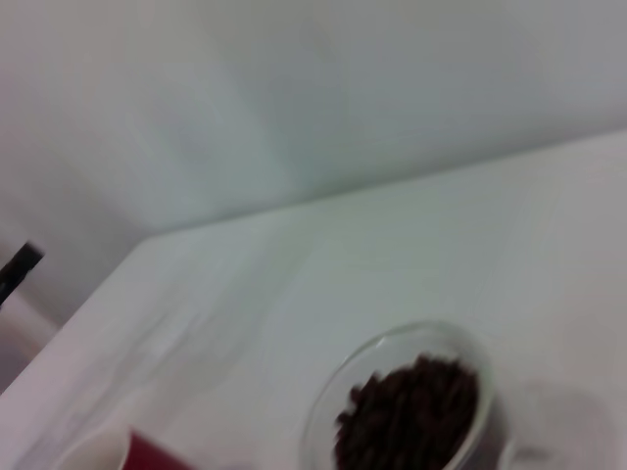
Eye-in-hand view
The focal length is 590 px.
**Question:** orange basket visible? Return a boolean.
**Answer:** False

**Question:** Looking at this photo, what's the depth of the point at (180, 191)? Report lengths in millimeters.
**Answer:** About 750 mm

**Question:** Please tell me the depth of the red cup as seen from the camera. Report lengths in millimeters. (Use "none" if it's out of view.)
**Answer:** About 325 mm

